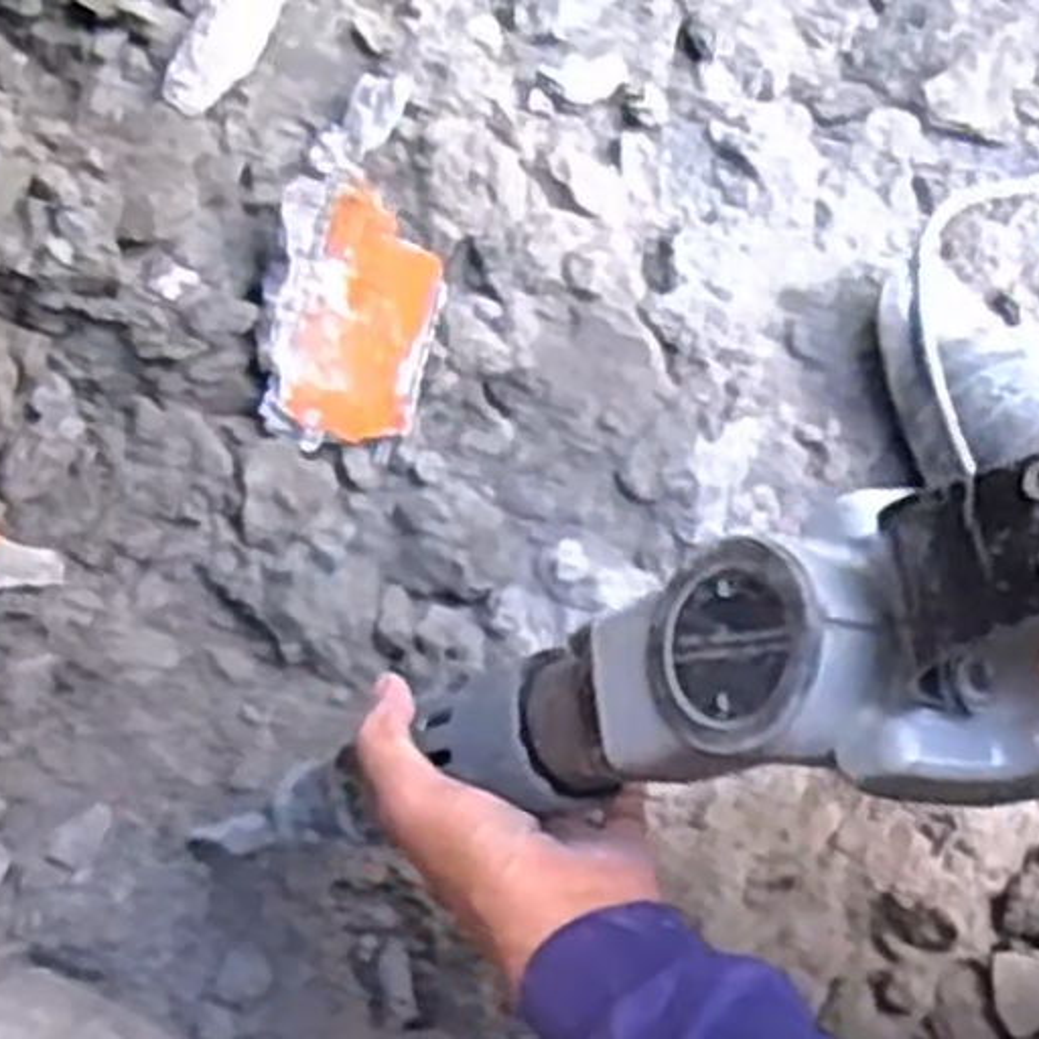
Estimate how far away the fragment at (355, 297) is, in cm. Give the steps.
Edge pixels: (367, 184), (301, 446)
True span ~ 13.6 cm
Apparent span = sqrt((367 - 301)**2 + (446 - 184)**2) = 270 px
Focal length ~ 1540 px
Depth = focal length * true span / apparent span = 1540 * 13.6 / 270 = 77.6 cm
